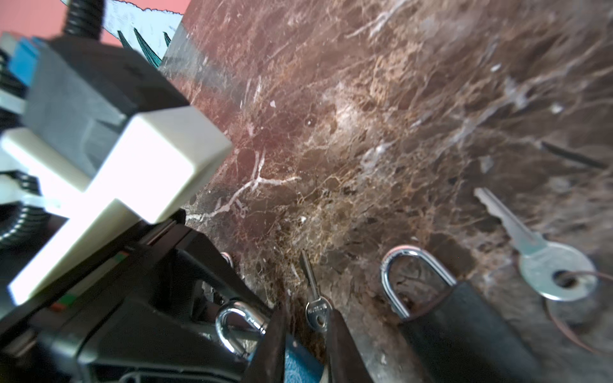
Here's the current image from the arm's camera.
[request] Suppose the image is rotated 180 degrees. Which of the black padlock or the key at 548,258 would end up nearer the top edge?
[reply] the black padlock
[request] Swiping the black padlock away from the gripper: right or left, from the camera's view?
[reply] right
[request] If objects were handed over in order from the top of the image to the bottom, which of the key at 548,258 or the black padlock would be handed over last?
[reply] the black padlock
